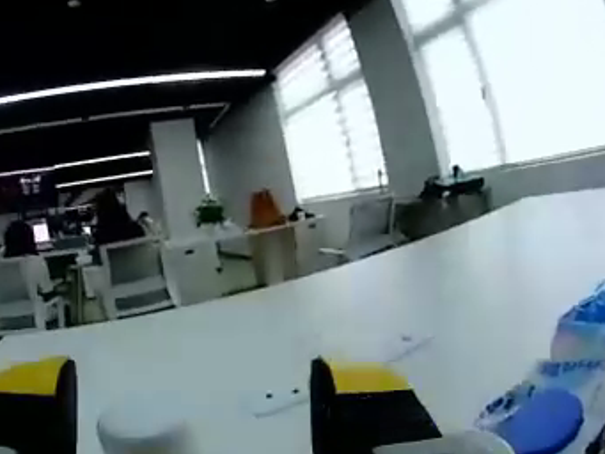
[request] Need depth of the spot at x=495, y=13 from the camera. Answer in m. Reply in plain English.
[reply] It's about 2.105 meters away.
[request] Estimate the distance between the camera and the spot at x=139, y=412. Answer in m. Reply in plain English.
[reply] Roughly 0.109 meters from the viewpoint.
[request] depth of the spot at x=11, y=344
Answer in m. Reply in plain English.
[reply] 0.663 meters.
[request] whats closer to the camera the spot at x=348, y=23 or the spot at x=142, y=284
Reply in plain English.
[reply] The spot at x=142, y=284 is nearer.
[request] Which has the larger depth value, the spot at x=522, y=227 or the spot at x=199, y=408? Reply in plain English.
[reply] I think the spot at x=522, y=227.
[request] Compute the norm of the vector from the spot at x=139, y=412 to the spot at x=348, y=23. Answer in m. Reply in plain English.
[reply] 3.992 meters or so.
